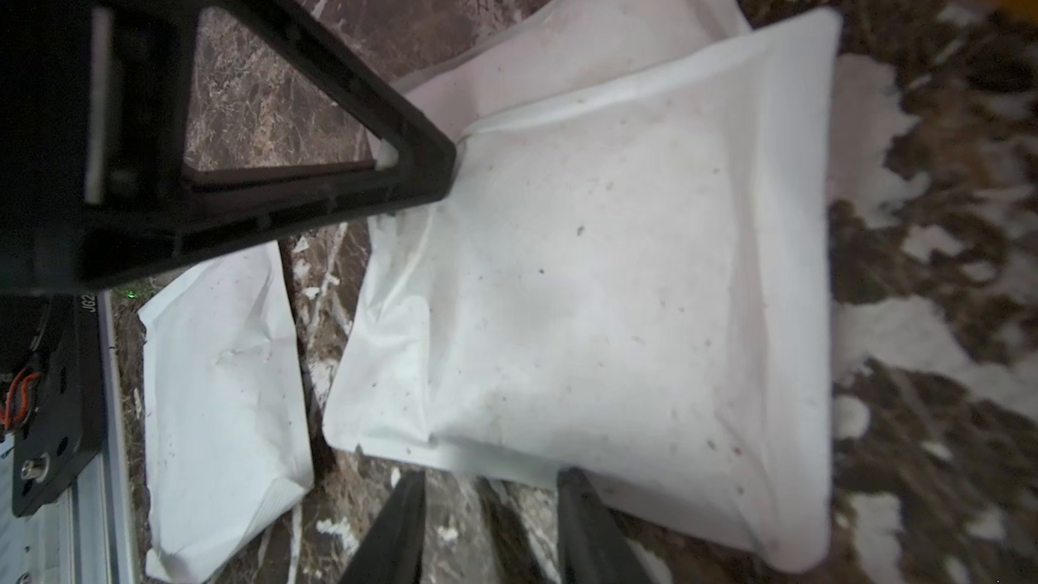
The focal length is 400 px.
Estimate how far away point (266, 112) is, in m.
0.200
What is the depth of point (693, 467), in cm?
8.6
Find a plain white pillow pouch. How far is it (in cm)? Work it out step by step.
Pixel: (594, 309)
Opposite edges: (364, 282), (827, 291)
Apparent size = √((827 − 364)² + (291 − 282)²) = 463 px
True size ≈ 12.3 cm
Distance from the camera = focal length × true size ÷ apparent size = 400 × 12.3 ÷ 463 = 10.6 cm
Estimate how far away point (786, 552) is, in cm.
7.8
